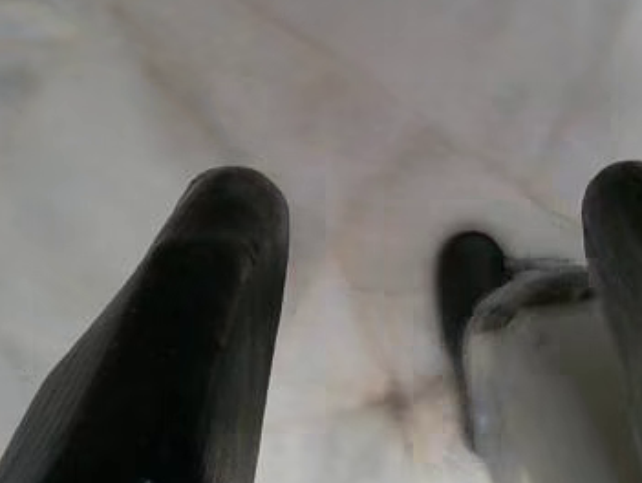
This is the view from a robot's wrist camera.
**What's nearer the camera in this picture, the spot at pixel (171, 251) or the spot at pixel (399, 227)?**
the spot at pixel (171, 251)

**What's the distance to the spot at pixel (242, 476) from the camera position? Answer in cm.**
roughly 7.7 cm

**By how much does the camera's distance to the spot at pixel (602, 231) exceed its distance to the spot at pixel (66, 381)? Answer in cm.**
roughly 2.9 cm

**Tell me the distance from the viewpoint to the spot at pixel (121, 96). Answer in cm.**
roughly 67.0 cm

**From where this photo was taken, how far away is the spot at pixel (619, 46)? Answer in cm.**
roughly 60.4 cm

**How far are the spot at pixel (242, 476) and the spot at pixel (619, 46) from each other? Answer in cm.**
roughly 61.8 cm

